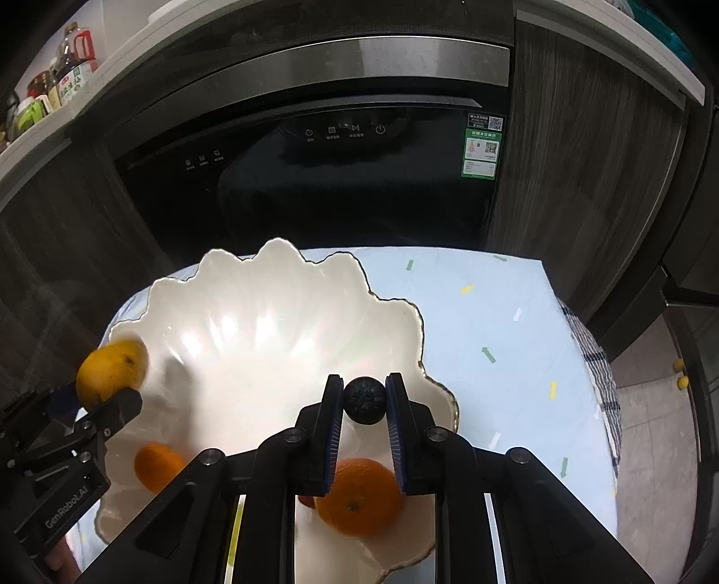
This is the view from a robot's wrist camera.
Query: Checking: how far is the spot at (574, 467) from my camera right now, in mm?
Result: 136 mm
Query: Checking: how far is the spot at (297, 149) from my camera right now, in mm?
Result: 294 mm
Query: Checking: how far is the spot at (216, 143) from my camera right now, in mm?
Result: 279 mm
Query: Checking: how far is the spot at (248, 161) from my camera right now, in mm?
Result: 305 mm
